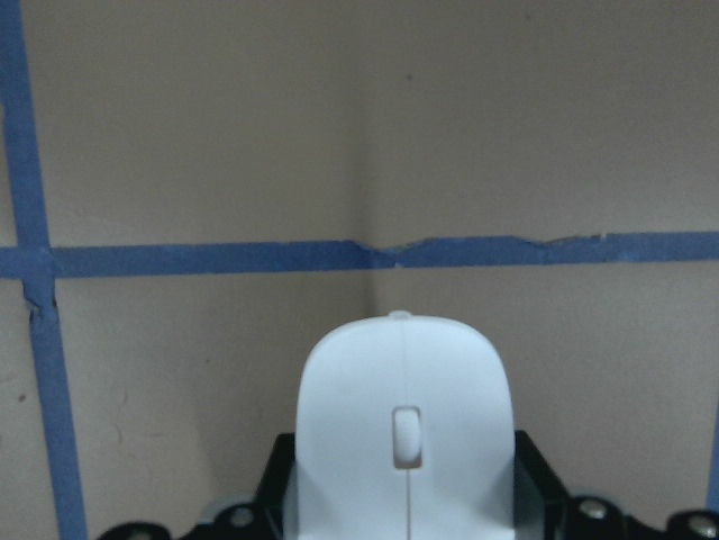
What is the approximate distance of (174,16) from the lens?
158 millimetres

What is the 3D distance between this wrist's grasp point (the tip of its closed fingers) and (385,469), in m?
0.030

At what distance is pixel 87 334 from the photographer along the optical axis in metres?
0.173

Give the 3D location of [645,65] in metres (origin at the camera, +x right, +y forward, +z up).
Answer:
(0.091, 0.170, 0.066)

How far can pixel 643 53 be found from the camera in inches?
6.65

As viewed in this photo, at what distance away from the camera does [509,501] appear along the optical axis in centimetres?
13.5

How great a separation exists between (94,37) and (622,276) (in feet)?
0.619

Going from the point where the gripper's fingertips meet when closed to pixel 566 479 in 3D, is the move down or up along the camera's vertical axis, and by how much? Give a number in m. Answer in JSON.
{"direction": "down", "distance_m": 0.020}

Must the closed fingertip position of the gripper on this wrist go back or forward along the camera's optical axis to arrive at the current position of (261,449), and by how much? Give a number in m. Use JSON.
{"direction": "forward", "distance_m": 0.025}

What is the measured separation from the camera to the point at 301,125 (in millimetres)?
166

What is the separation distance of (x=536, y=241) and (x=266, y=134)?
97 mm

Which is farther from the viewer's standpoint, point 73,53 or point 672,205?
point 672,205

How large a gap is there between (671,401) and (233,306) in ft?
0.532

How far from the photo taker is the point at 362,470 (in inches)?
5.17

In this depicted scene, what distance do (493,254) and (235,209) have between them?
88 mm

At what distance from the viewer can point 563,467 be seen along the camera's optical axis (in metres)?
0.193

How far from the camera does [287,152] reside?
0.167 m

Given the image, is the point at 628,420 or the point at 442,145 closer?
the point at 442,145

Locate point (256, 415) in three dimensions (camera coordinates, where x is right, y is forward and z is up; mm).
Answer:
(-38, 182, -52)

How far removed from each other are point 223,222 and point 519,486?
0.118m

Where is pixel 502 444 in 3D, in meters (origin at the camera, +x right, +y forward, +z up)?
(0.035, 0.134, -0.046)

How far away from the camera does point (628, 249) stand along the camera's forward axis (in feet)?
0.590

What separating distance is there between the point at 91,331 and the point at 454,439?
123mm

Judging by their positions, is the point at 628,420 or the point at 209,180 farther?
the point at 628,420

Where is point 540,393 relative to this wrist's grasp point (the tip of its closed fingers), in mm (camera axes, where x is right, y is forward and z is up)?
(52, 28, 14)
